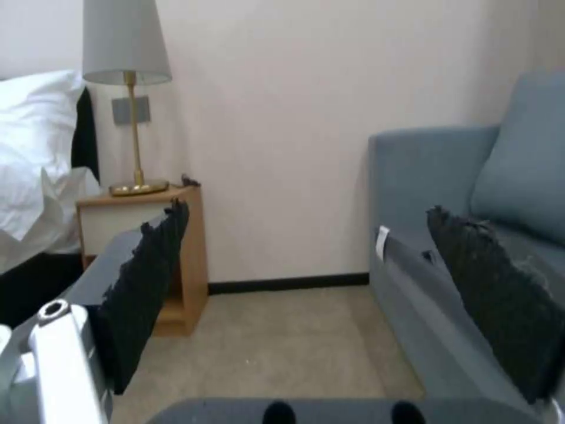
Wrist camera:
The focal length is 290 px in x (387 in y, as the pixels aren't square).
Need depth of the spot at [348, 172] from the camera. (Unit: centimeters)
141.0 centimeters
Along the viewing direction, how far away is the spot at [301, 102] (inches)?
54.2 inches
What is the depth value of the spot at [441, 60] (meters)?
1.340 meters
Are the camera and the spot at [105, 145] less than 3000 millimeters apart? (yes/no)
Yes
